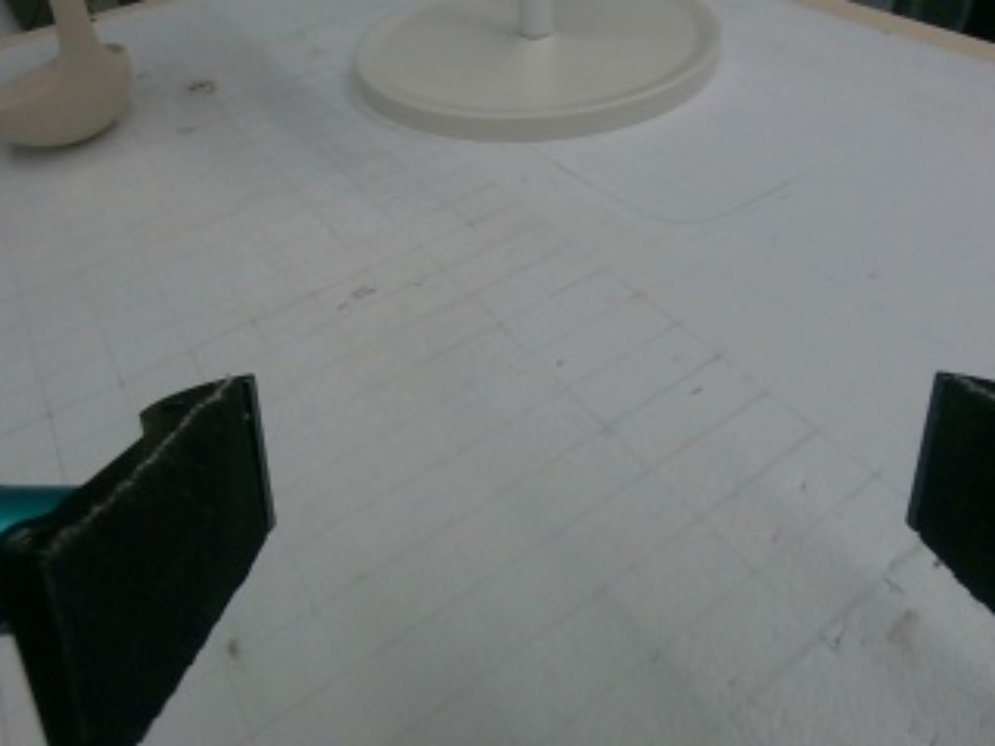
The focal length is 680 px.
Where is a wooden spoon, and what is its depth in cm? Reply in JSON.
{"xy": [51, 97], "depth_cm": 34.7}
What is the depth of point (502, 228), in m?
0.277
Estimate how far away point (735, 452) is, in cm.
19.2
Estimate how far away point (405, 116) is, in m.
0.342
